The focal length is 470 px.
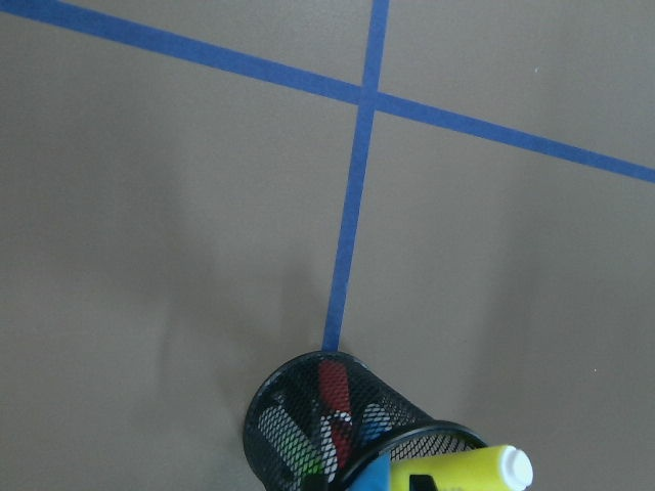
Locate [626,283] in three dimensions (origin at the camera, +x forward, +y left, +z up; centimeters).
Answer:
(36.0, -22.9, -3.1)

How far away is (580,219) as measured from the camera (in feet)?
1.087

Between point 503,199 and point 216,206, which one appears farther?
point 503,199

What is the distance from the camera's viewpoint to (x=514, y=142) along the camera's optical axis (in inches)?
11.72

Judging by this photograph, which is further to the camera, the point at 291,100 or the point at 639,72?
the point at 639,72

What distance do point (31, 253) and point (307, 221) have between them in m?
0.125

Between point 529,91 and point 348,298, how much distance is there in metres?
0.175

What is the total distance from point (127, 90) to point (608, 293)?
34.7cm

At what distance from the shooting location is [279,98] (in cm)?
23.3

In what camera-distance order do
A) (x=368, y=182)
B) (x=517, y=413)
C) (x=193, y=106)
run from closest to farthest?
(x=193, y=106) < (x=368, y=182) < (x=517, y=413)

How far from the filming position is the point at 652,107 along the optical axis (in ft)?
1.145

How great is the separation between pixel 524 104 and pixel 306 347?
20.2 centimetres

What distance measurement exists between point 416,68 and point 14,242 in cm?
21.4

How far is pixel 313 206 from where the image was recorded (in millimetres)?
247

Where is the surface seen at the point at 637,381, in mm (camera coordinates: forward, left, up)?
(380, -250, -111)

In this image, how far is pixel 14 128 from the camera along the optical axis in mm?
189

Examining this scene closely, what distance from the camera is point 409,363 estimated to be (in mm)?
285

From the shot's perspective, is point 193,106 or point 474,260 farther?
point 474,260

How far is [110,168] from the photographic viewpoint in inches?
8.08

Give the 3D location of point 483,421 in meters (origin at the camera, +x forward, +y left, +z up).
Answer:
(0.315, -0.104, -0.119)

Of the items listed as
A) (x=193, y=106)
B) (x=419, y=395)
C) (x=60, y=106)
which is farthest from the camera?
(x=419, y=395)

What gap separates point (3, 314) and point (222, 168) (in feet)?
0.364

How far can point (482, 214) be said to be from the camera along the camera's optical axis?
294 mm
